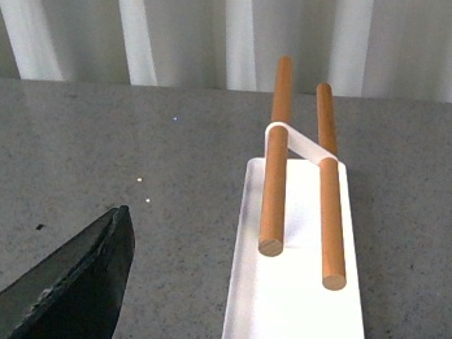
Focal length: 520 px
* **the white tray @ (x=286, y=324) offset from the fingertips along pointing direction:** 18.6 cm
* **the white tray lateral side vs the fingertips:** left
* **Up or down in image to aim the jaws at the white tray:** down
